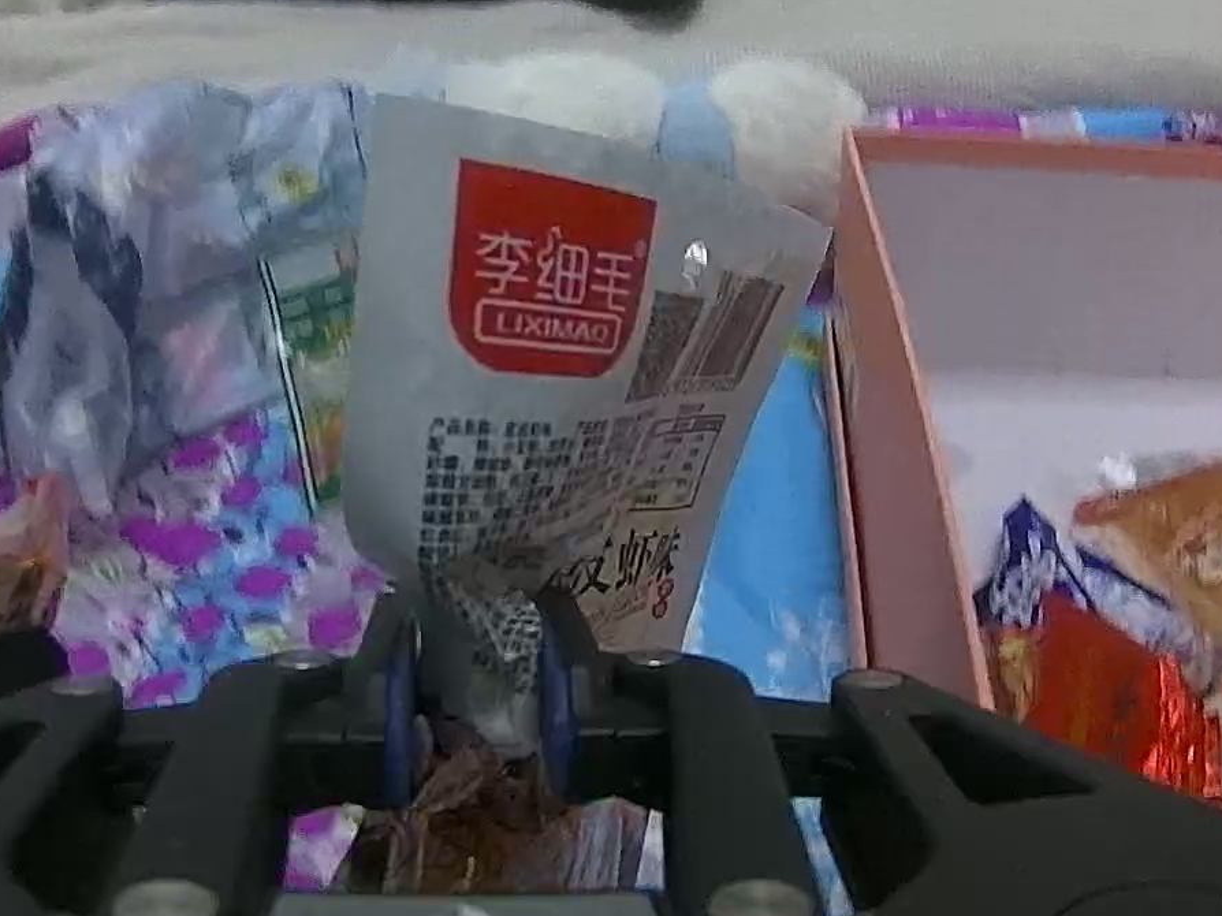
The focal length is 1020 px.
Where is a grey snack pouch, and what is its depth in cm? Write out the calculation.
Position in the image: (561, 402)
Opposite edges: (492, 639), (607, 141)
Size in the image = √((607 - 492)² + (639 - 141)²) = 511 px
Real size ≈ 5.9 cm
Distance from the camera = focal length · real size / size in the image = 1020 · 5.9 / 511 = 11.8 cm
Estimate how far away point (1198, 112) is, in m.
0.543
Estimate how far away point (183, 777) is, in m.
0.071
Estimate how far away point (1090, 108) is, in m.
0.552
